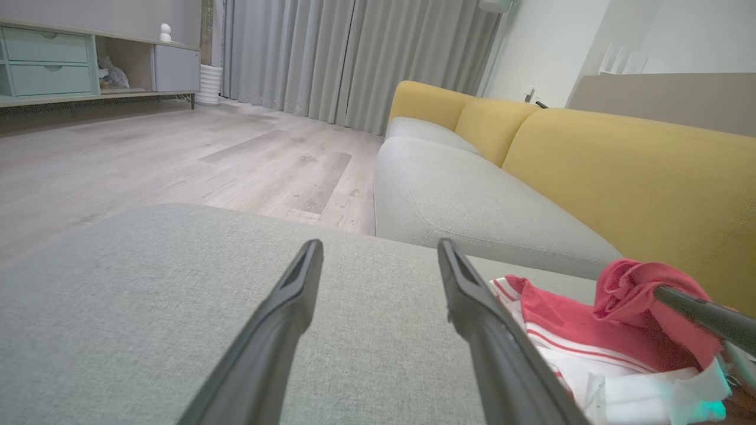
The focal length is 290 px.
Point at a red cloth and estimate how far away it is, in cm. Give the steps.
Pixel: (631, 325)
Edges: (600, 347), (630, 260)
Size in pixels = √((630 − 600)² + (347 − 260)²) = 92 px
Physical size ≈ 8.4 cm
Depth = focal length × physical size / size in pixels = 290 × 8.4 / 92 = 26.5 cm
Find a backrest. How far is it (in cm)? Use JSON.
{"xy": [652, 179], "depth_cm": 71.2}
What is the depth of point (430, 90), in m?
2.60
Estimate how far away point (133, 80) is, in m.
1.94
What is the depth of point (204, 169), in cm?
139.6
